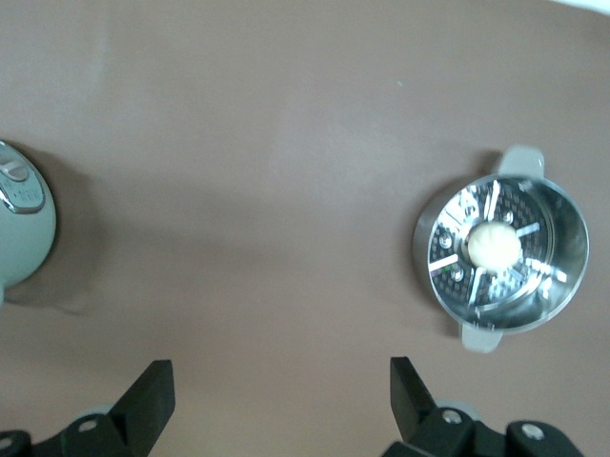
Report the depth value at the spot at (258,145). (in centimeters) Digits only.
58.4
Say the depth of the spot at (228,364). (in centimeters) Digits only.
63.7
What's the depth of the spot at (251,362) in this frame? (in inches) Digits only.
25.1
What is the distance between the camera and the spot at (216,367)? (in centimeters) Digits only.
63.8
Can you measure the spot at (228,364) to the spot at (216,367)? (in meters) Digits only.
0.021
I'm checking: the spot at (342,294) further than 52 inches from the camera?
Nope
